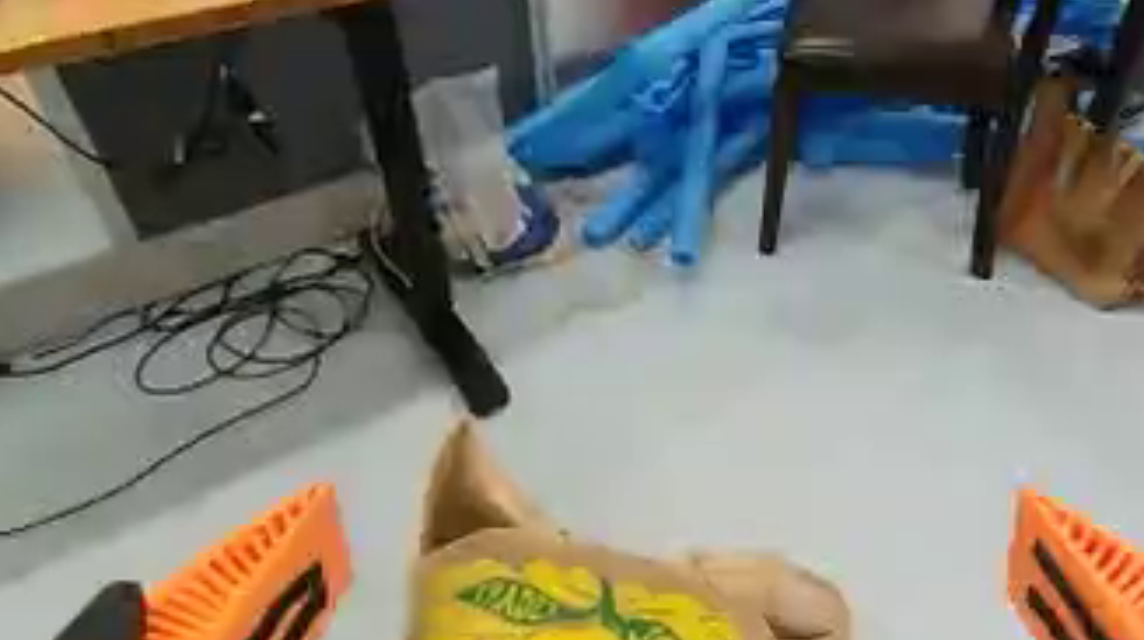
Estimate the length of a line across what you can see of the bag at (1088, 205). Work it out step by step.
Real span ≈ 29.3 cm
Endpoints: (1043, 272), (1130, 145)
Span in the image = √((1130 - 1043)² + (272 - 145)²) = 154 px
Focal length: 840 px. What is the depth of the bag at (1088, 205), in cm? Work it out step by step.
Depth = focal length · real span / span in the image = 840 · 29.3 / 154 = 159.8 cm
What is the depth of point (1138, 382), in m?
1.455
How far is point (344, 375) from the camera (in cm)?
145.8
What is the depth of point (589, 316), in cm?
157.7
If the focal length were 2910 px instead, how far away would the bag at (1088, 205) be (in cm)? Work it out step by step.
Depth = focal length · real span / span in the image = 2910 · 29.3 / 154 = 553.7 cm
